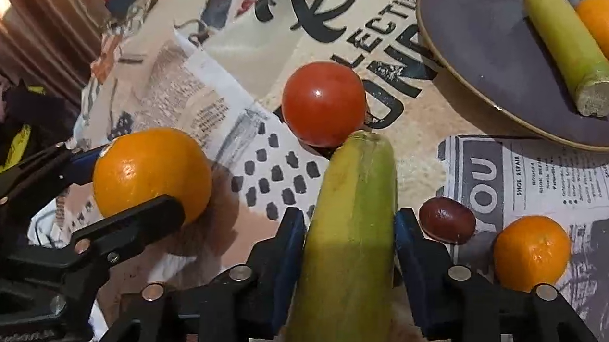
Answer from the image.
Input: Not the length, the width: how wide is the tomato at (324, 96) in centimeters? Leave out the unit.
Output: 4.5
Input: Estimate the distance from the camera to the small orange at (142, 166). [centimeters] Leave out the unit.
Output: 10.6
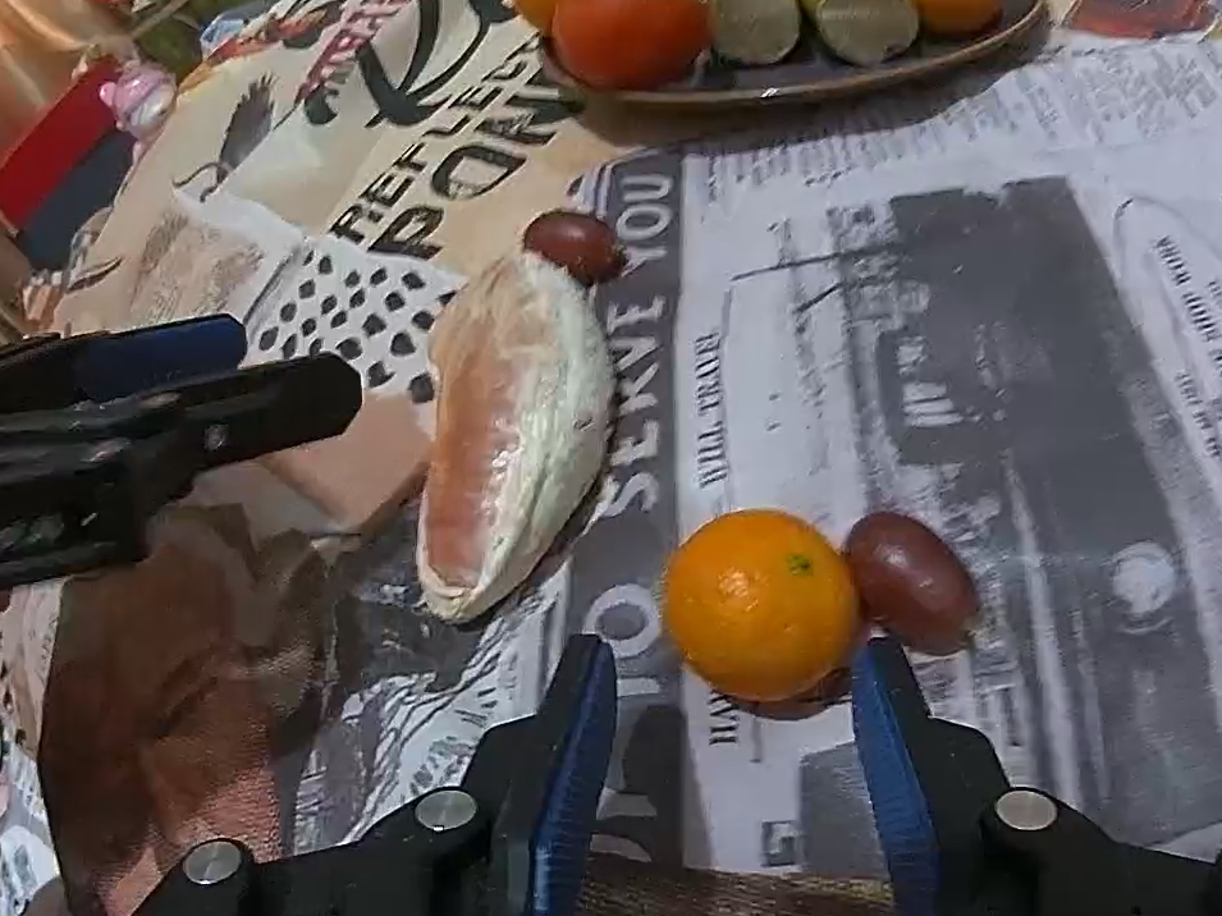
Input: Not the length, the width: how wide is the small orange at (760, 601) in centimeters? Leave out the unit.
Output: 3.4
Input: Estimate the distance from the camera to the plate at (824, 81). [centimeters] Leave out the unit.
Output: 20.9
